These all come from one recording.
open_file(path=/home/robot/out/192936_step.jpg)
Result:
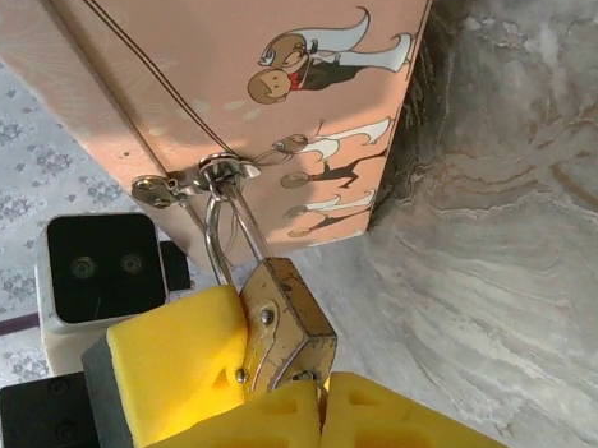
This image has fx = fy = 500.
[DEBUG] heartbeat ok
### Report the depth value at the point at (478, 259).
Estimated at 0.154 m.

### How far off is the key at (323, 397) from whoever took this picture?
0.083 m from the camera.

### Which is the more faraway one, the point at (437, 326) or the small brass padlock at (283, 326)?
I'd go with the point at (437, 326).

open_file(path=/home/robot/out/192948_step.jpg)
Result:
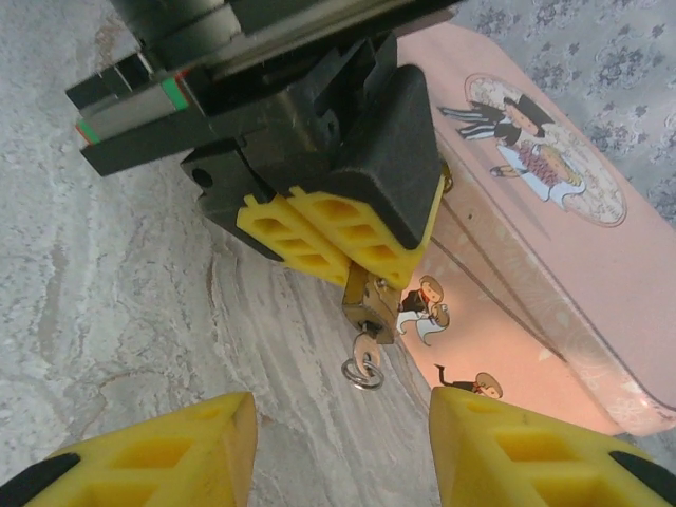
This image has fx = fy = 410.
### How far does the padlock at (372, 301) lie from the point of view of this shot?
Depth: 0.135 m.

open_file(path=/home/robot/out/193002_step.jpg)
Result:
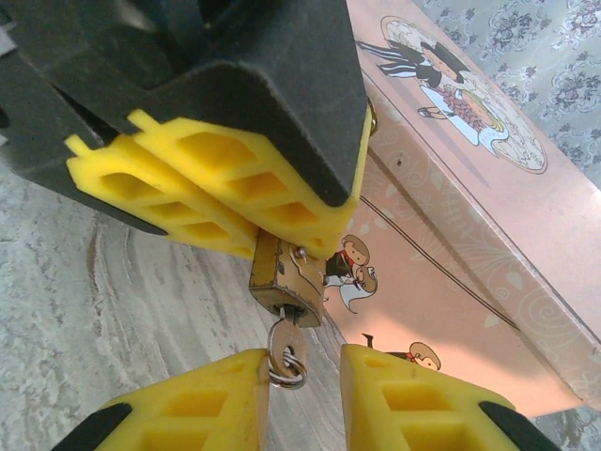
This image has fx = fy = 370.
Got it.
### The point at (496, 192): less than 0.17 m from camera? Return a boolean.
true

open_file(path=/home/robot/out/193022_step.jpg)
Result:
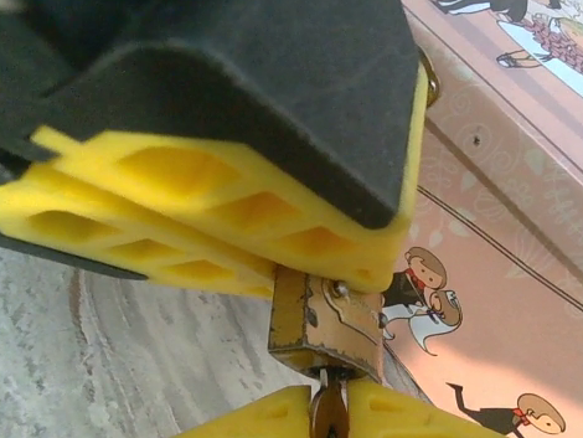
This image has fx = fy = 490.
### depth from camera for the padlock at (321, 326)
Somewhere near 0.078 m.

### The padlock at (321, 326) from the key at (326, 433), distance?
It's about 0.019 m.

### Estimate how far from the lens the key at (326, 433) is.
I'd say 0.080 m.

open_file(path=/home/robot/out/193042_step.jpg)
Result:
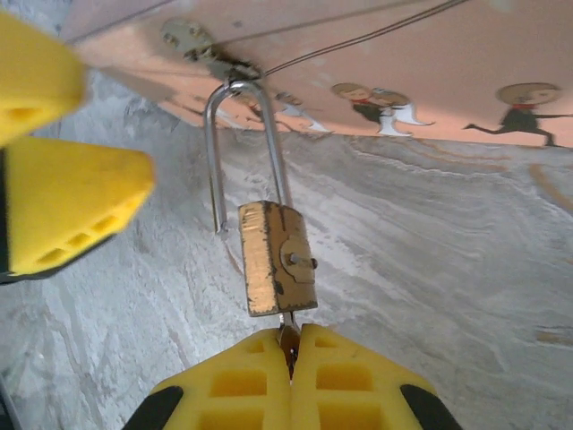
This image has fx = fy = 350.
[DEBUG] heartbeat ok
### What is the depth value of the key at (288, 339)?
Approximately 0.084 m.

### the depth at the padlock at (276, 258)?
It's roughly 0.080 m from the lens.

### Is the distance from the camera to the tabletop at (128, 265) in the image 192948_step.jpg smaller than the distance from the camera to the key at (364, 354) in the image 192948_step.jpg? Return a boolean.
false

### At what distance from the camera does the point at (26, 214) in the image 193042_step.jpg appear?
The point at (26, 214) in the image 193042_step.jpg sits about 0.132 m away.

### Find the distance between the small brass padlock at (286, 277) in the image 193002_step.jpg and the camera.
I'd say 0.088 m.

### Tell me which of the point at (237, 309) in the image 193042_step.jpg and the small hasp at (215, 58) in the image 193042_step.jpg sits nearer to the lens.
The small hasp at (215, 58) in the image 193042_step.jpg sits closer.

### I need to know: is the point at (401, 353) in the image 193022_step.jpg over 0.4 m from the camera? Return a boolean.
false

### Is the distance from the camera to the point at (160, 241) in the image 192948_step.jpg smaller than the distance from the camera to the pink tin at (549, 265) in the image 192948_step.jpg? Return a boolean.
false

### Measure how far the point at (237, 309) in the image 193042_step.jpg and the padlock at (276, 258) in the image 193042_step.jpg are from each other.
I get 0.096 m.

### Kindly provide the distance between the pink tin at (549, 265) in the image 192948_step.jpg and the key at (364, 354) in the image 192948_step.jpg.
0.077 m or so.

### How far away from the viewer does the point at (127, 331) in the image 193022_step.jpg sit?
Its depth is about 0.133 m.

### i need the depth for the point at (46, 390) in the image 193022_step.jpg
It's roughly 0.118 m from the lens.

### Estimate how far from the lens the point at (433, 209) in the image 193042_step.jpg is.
Close to 0.122 m.

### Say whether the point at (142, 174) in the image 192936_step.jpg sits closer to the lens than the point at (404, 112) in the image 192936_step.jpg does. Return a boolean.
true

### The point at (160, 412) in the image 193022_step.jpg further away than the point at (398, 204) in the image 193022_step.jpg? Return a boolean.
true

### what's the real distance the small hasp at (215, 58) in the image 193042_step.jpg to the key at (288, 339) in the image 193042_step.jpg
Approximately 0.088 m.

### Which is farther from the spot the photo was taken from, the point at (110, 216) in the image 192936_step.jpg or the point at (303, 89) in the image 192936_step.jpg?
The point at (110, 216) in the image 192936_step.jpg sits farther back.

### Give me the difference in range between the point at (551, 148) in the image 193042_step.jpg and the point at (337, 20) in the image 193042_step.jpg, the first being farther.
By about 0.027 m.

